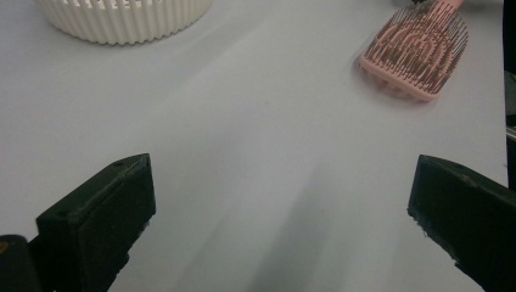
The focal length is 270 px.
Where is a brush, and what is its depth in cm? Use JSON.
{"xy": [410, 56], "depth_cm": 22.9}
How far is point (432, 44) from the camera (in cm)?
24.4
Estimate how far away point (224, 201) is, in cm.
14.6
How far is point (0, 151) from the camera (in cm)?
14.6
